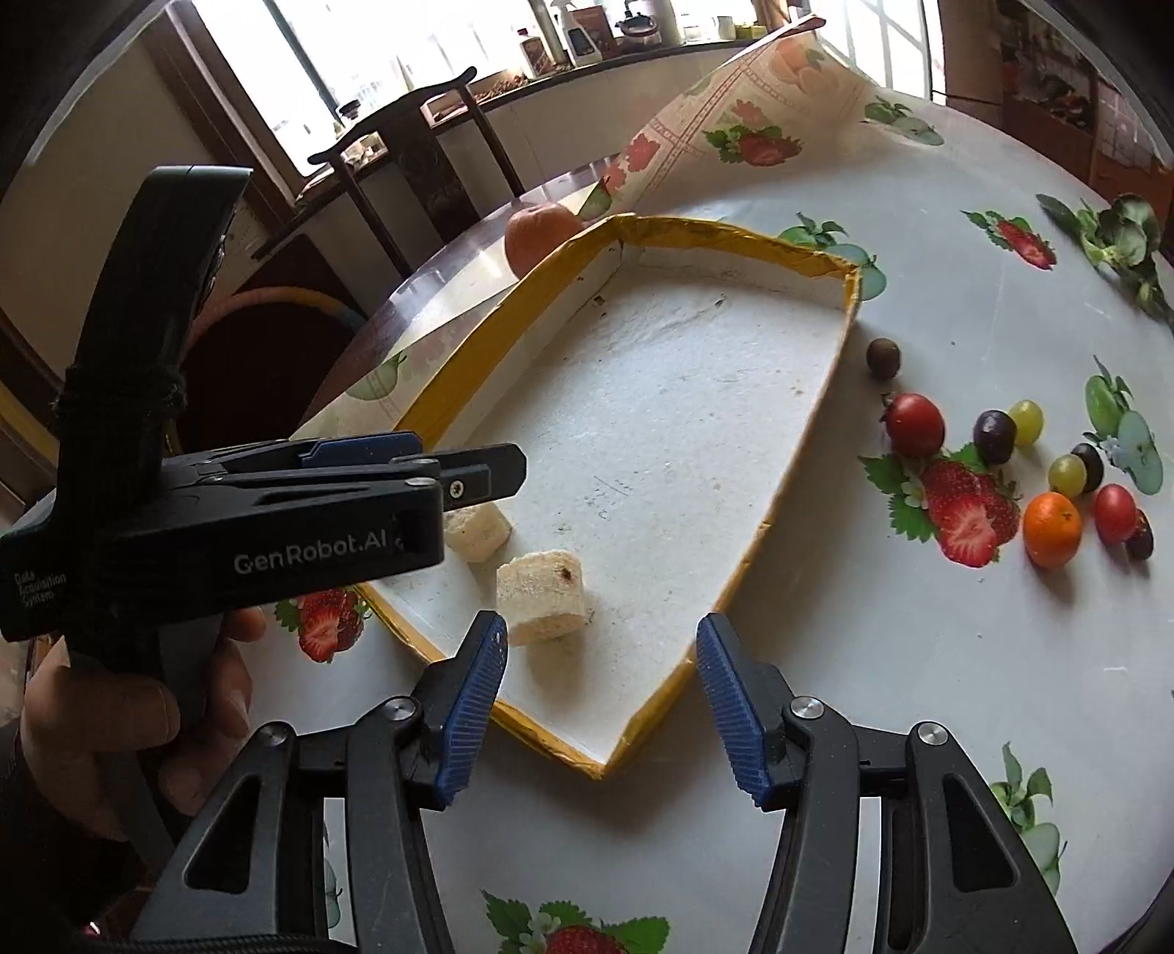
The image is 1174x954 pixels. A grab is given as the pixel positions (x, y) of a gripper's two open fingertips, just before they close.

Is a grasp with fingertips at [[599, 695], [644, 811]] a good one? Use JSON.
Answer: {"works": true}

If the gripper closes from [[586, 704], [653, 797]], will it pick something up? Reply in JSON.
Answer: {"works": true}

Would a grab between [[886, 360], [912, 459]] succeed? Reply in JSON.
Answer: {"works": false, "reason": "blocked"}

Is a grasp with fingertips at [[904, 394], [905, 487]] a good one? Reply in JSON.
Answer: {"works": true}

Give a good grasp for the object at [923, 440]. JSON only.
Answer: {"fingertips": [[896, 387], [926, 498]]}

